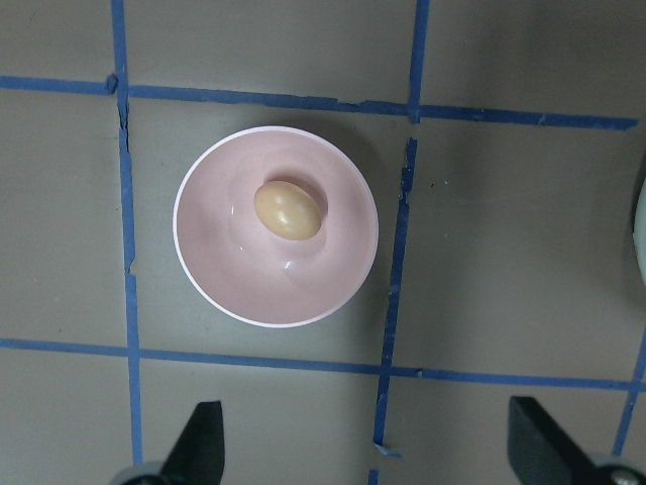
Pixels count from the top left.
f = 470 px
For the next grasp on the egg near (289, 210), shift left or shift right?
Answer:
It's left for the egg near (289, 210).
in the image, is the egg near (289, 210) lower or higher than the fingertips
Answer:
The egg near (289, 210) is higher in the image.
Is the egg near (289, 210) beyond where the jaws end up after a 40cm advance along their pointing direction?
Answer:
no
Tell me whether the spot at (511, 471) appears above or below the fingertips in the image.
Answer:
The spot at (511, 471) appears below the fingertips in the image.
